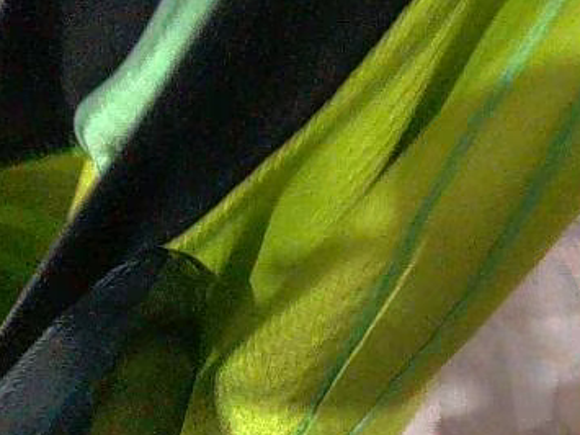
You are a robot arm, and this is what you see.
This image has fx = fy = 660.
(1) Under 12 cm from the camera, the green fabric at (410,169)? (yes/no)
Solution: Yes
(2) Depth reading at the surface at (365,360)? (Unit: cm)
Solution: 9.1 cm
(3) does the surface at (128,316) exceed 11 cm in distance from the camera
(yes/no)
Solution: No
(4) what is distance of the surface at (141,290) to the camera
(Unit: cm)
Solution: 8.2 cm
(5) Along the viewing direction, how far away is the surface at (569,213)? (Unit: cm)
Solution: 7.9 cm
(6) distance camera the surface at (275,367)
(Unit: cm)
Solution: 9.2 cm
(7) i need the depth for the surface at (562,28)
(Unit: cm)
Solution: 7.0 cm
